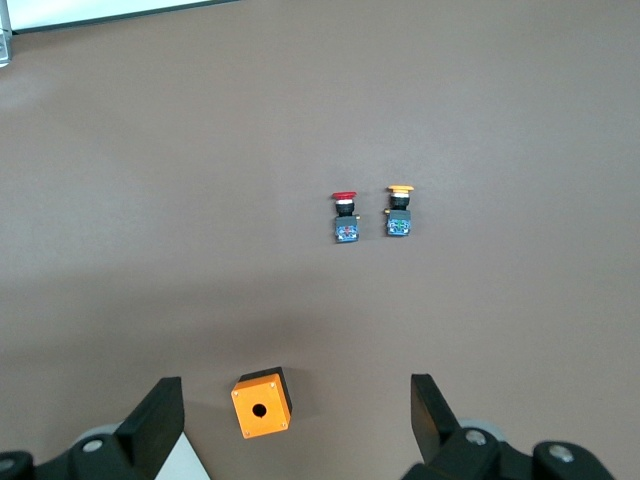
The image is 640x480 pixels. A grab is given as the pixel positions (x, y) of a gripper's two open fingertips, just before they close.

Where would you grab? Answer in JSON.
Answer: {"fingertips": [[329, 218], [362, 216]]}

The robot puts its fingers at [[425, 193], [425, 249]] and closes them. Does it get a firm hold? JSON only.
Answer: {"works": false, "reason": "misses"}

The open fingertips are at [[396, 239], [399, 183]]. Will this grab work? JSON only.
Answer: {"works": true}

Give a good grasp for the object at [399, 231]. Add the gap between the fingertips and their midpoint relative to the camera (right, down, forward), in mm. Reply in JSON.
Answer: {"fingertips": [[381, 210], [414, 212]], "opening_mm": 53, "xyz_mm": [120, -48, 614]}

